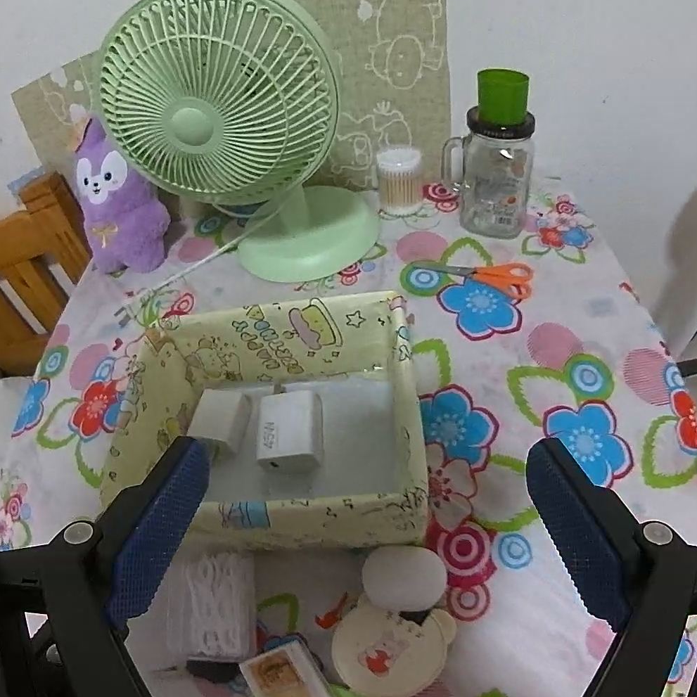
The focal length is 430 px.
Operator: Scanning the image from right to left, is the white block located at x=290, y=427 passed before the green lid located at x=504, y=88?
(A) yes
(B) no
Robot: (B) no
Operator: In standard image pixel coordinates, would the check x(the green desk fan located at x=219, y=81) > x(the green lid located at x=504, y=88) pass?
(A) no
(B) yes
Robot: (A) no
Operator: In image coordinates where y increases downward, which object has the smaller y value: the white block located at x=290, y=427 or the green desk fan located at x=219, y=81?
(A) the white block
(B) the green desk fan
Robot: (B) the green desk fan
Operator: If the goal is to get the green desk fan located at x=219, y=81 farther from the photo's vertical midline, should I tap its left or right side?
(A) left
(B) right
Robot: (B) right
